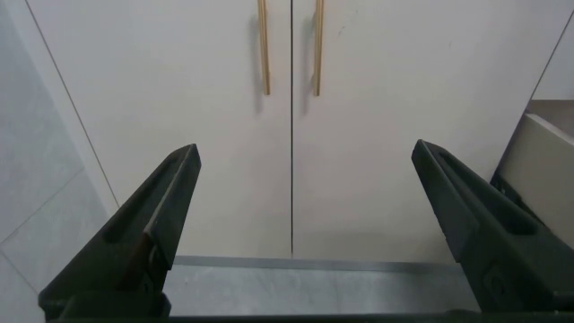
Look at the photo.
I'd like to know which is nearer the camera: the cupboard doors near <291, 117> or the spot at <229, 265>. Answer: cupboard doors near <291, 117>
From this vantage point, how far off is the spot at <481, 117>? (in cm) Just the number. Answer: 51.2
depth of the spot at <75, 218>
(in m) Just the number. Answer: 0.586
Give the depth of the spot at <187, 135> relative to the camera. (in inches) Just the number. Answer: 21.7
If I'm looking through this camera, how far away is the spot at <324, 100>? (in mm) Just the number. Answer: 505
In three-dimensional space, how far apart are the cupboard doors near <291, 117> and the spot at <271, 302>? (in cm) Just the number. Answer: 51.4
